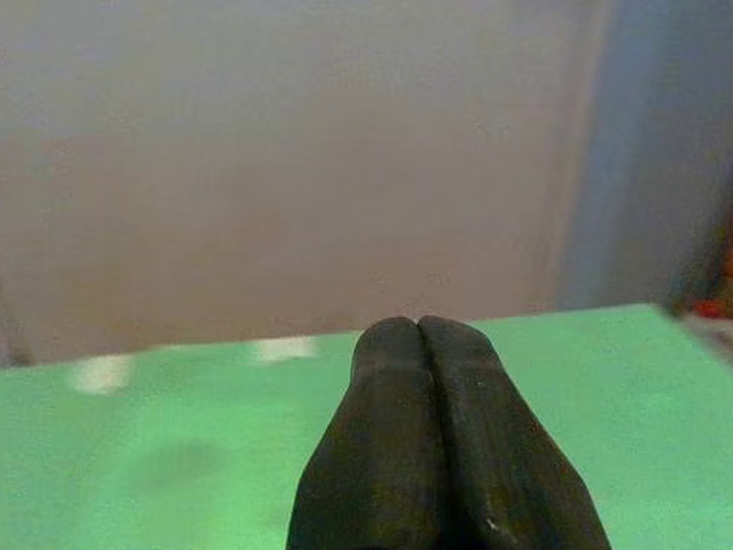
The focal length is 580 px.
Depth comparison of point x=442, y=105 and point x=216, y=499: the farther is point x=442, y=105.
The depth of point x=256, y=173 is 0.879 m.
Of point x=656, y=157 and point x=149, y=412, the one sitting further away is point x=656, y=157.
